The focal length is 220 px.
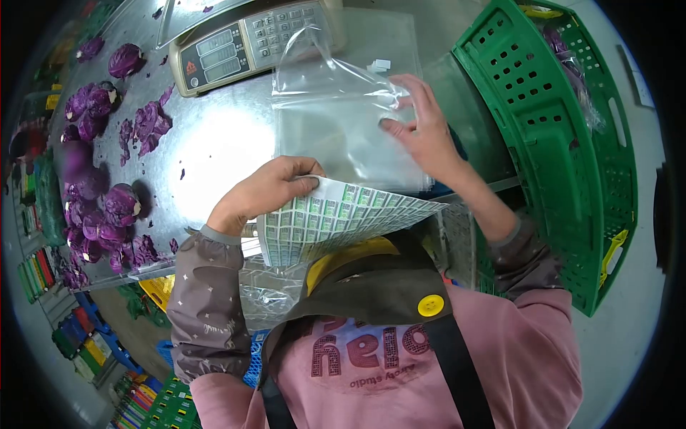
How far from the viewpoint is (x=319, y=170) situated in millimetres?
268

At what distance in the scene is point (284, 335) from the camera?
23.5 cm

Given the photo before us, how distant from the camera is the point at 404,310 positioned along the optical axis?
17.7 cm

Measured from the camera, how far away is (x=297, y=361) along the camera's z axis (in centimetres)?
19.8

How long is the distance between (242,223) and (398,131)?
0.20 m

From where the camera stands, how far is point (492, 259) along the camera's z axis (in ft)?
0.83

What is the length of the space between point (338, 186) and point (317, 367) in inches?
8.23

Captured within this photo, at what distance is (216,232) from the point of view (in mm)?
205

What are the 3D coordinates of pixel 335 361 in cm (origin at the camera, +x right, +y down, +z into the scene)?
(0.0, 13.9, 18.2)

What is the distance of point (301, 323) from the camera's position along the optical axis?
0.24 meters

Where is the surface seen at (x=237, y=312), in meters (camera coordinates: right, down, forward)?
(-0.127, 0.120, 0.242)

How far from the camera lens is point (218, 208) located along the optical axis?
8.16 inches

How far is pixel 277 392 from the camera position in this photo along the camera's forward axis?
16.5 centimetres

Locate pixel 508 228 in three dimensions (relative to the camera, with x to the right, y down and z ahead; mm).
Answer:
(221, 11, 218)

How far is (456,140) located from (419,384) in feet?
1.29
